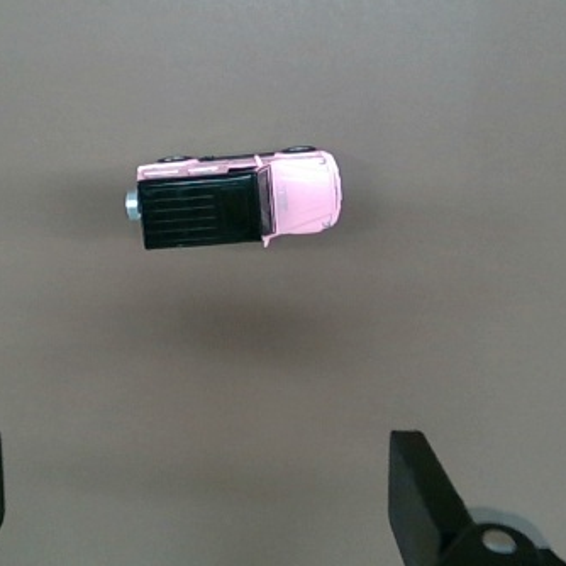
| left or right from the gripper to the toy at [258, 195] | right |
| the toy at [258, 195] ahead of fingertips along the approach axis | 0.224 m |
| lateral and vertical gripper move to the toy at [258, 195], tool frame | 0.021 m to the right, 0.042 m up |
